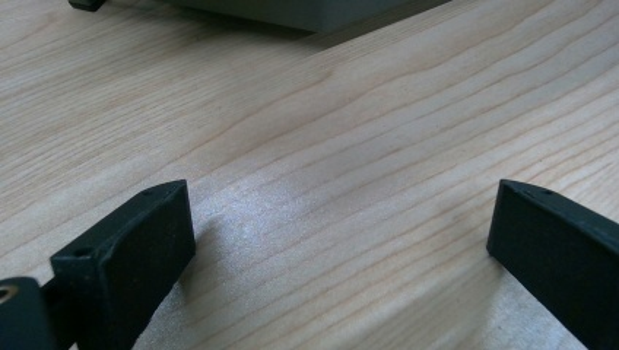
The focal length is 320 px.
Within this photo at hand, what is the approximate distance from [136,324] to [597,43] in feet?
0.837

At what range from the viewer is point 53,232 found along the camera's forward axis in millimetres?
130

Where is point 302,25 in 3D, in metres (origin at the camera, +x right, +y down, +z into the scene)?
(-0.004, -0.078, 0.164)

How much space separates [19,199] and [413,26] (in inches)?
8.58

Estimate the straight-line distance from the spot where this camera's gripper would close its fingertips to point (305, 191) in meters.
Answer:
0.027

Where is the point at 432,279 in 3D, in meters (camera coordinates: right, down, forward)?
(0.047, 0.040, 0.120)

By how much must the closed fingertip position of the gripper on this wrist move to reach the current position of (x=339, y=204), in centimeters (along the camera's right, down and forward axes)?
(0.3, 0.5, 2.1)

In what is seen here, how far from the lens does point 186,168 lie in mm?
143

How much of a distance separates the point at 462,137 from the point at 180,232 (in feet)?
0.424

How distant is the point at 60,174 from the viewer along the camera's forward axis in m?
0.142

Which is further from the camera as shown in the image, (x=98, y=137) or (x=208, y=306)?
(x=98, y=137)

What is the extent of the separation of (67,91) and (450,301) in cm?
20.7

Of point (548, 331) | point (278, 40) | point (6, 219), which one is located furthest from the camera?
point (278, 40)

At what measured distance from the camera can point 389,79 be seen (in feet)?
0.550

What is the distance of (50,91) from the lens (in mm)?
166

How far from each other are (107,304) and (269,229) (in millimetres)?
72

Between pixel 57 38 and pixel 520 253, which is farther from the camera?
pixel 57 38

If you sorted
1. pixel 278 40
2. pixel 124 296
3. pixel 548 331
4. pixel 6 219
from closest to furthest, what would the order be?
pixel 124 296 → pixel 548 331 → pixel 6 219 → pixel 278 40

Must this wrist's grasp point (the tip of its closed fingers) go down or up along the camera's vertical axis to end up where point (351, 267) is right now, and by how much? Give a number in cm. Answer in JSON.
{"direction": "down", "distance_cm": 2.8}

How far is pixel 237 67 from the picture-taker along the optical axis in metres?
0.172

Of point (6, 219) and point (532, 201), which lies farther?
point (6, 219)

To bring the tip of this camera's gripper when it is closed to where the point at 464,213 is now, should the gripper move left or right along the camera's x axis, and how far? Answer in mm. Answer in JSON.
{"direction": "right", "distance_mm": 55}

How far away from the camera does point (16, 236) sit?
12.9 centimetres

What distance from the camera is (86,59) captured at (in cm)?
17.6

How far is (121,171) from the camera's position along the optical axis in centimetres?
14.3

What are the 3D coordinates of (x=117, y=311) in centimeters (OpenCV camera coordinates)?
(-3.9, 2.8, 6.5)

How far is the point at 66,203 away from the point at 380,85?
157 millimetres
